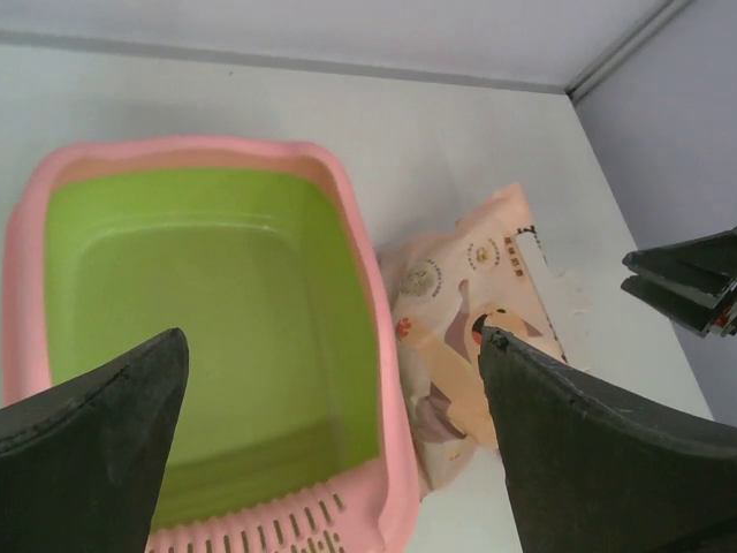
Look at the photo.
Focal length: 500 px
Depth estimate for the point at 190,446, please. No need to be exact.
Around 42 cm.
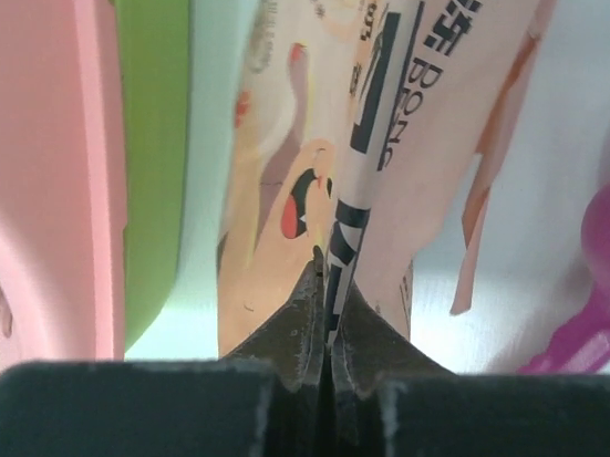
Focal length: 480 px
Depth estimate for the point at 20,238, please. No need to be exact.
Around 21 cm.
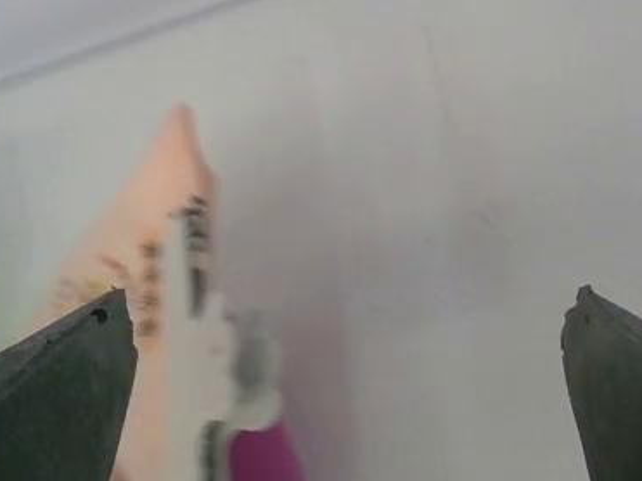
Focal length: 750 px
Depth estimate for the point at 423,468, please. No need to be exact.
Around 32 cm.
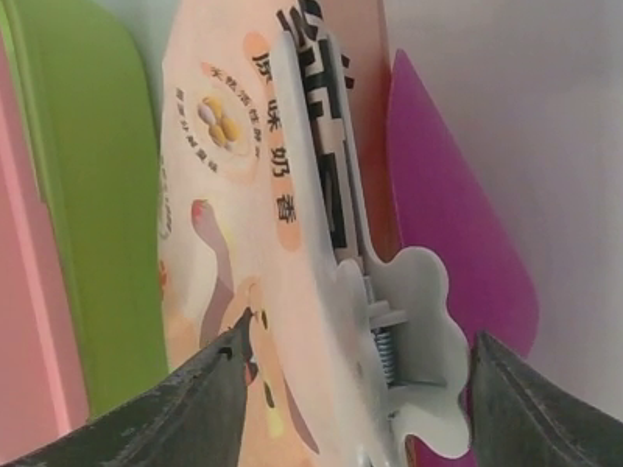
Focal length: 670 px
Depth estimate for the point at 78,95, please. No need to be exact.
Around 33 cm.
